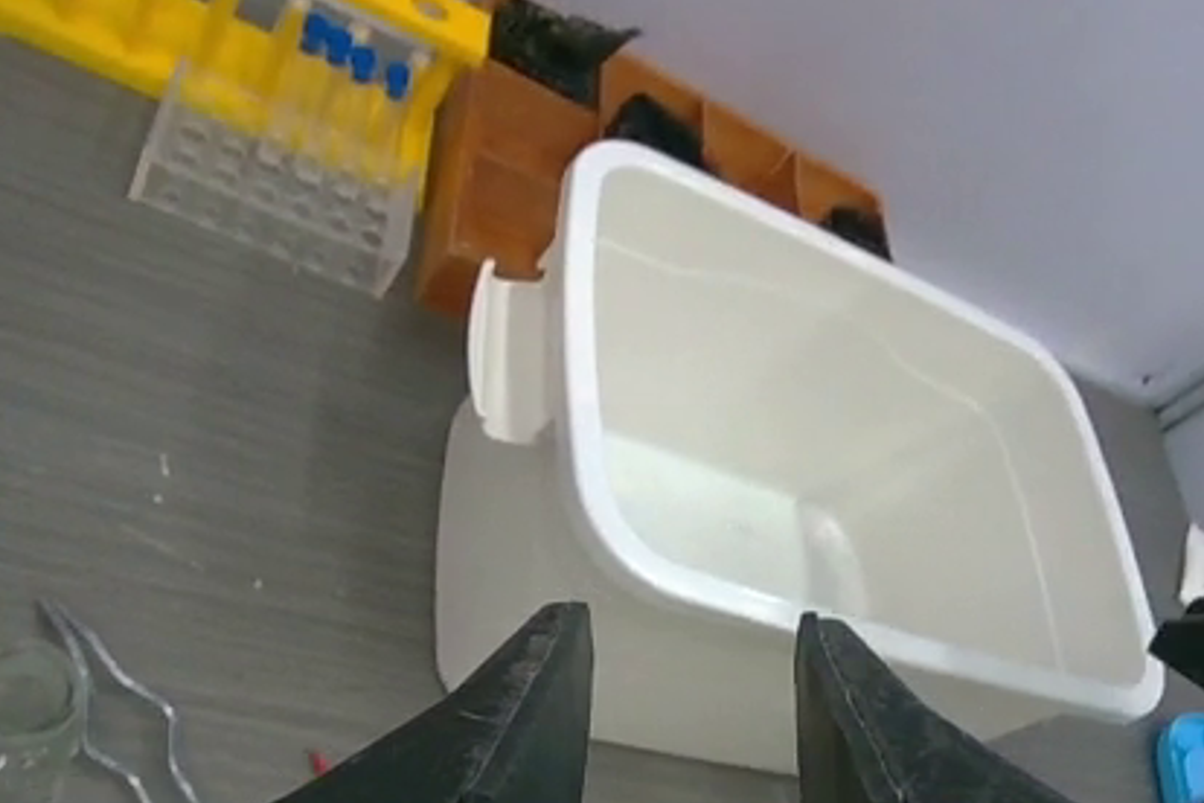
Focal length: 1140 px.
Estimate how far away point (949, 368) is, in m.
0.644
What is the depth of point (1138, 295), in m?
1.039
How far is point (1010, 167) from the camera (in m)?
0.907
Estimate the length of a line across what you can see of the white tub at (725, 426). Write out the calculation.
Real size ≈ 26.7 cm
Edge pixels: (766, 770), (861, 255)
Size in pixels = sqrt((861 - 766)^2 + (770 - 255)^2) = 524 px
